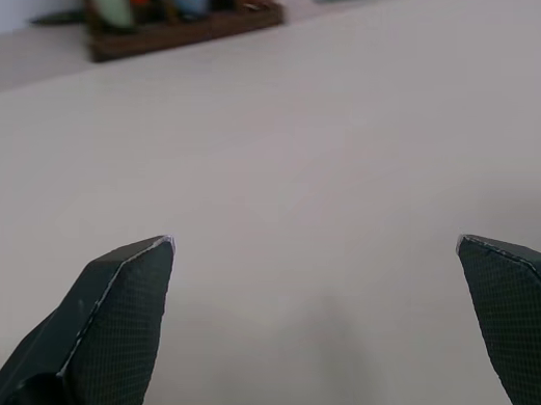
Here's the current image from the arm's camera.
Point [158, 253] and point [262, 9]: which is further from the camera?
Point [262, 9]
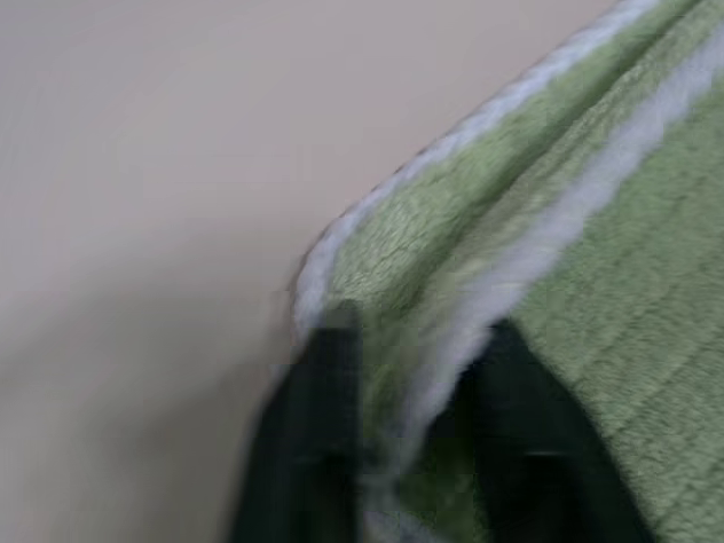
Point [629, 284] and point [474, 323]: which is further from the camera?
Point [629, 284]
